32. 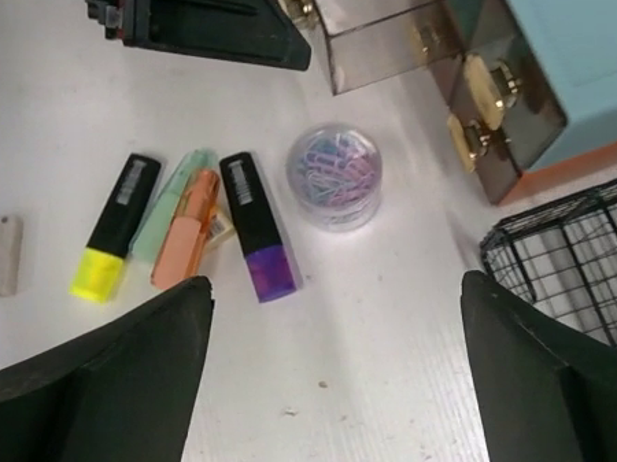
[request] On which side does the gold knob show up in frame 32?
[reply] right
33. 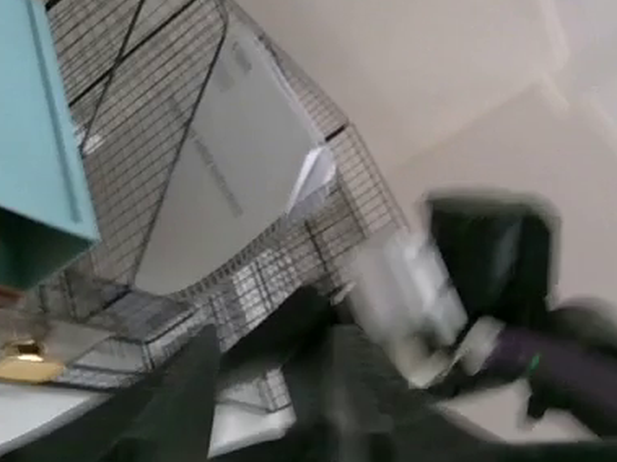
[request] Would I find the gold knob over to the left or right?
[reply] left
